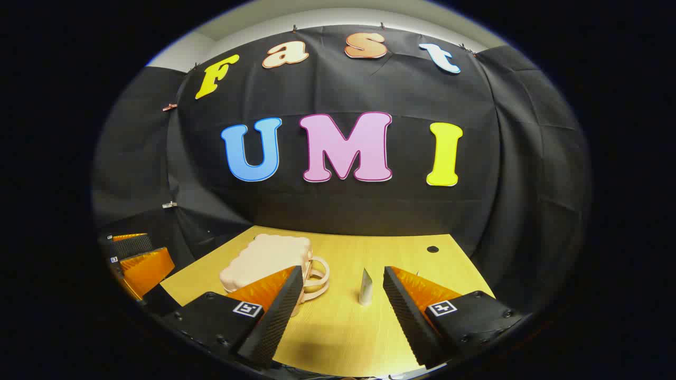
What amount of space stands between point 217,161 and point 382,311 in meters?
0.99

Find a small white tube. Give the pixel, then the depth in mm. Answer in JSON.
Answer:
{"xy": [365, 287], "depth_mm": 357}

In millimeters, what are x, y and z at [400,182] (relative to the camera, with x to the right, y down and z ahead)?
(244, -55, 637)

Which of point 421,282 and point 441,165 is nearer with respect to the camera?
point 421,282

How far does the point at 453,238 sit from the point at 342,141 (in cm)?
71.2

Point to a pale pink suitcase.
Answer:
(266, 261)

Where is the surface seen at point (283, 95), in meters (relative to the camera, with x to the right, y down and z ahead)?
(-0.225, -0.460, 0.558)

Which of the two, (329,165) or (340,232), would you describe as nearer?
(329,165)

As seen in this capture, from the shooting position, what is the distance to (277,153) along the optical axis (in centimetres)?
64.3

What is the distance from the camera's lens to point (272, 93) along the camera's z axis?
55.4 centimetres

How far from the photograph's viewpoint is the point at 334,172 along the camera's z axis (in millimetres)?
657

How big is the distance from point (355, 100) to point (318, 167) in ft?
1.10

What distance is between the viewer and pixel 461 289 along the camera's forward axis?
1.157 ft

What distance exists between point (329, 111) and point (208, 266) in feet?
2.99

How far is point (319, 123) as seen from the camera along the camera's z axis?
0.59 m

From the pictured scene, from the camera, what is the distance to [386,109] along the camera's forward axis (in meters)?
0.55

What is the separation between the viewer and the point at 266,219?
34.20 inches

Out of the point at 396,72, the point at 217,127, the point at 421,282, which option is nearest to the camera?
the point at 421,282

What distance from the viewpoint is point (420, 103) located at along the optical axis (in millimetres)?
521
